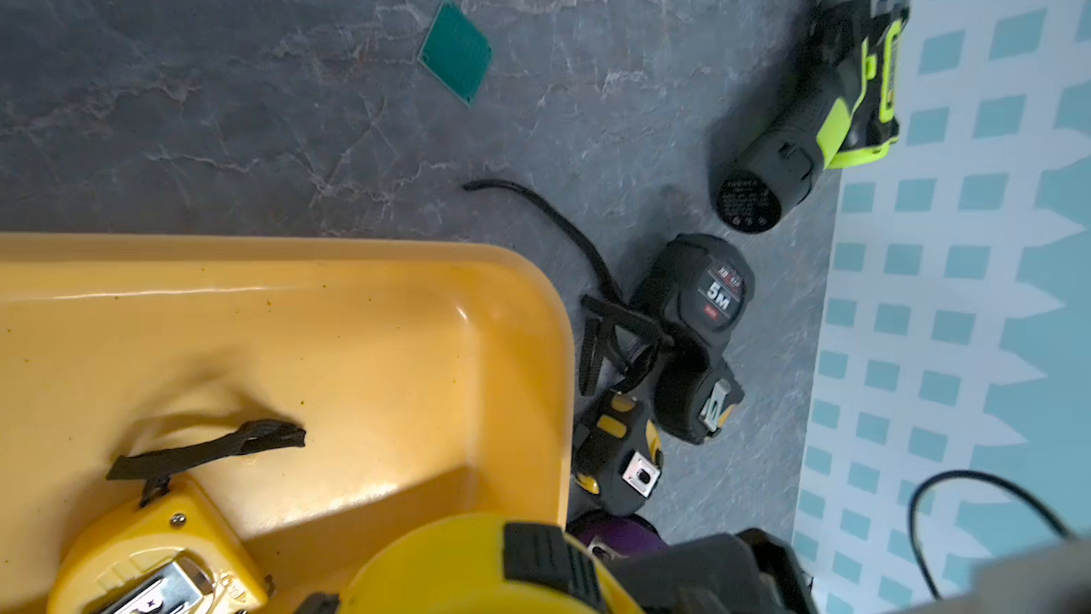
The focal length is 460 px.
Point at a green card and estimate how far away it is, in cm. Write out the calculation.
Position in the image: (455, 52)
Opposite edges: (435, 76), (478, 29)
Span in the image = √((478 − 435)² + (76 − 29)²) = 64 px
Actual span ≈ 3.1 cm
Depth = focal length × actual span / span in the image = 460 × 3.1 / 64 = 22.3 cm
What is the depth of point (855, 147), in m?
0.369
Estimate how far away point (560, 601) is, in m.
0.069
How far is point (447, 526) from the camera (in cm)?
8.4
